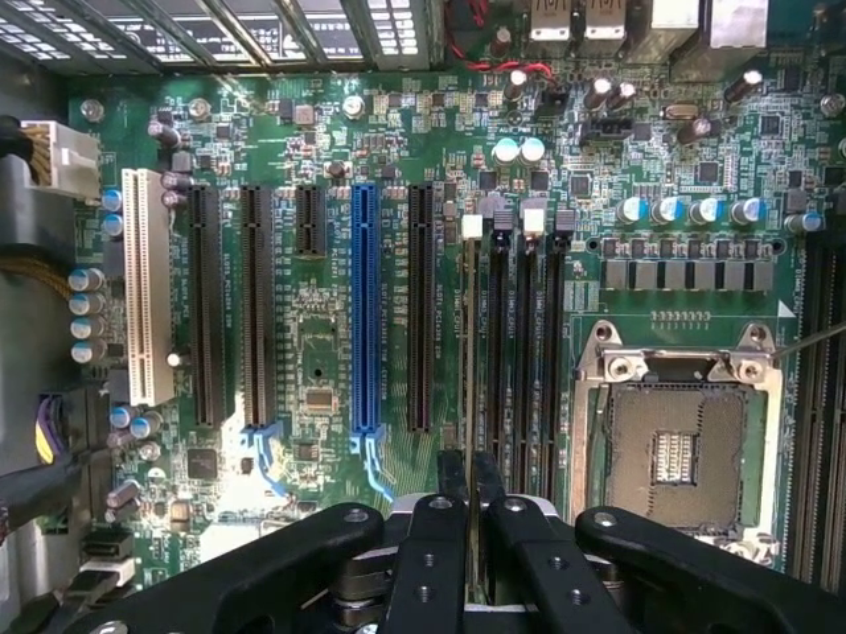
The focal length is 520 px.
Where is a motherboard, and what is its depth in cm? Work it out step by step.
Position in the image: (372, 271)
Endpoints: (101, 328), (800, 308)
Apparent size = √((800 - 101)² + (328 - 308)²) = 699 px
True size ≈ 26.3 cm
Depth = focal length · true size / apparent size = 520 · 26.3 / 699 = 19.6 cm
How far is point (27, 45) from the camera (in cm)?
16.9
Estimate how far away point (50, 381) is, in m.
0.194
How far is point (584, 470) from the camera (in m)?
0.196
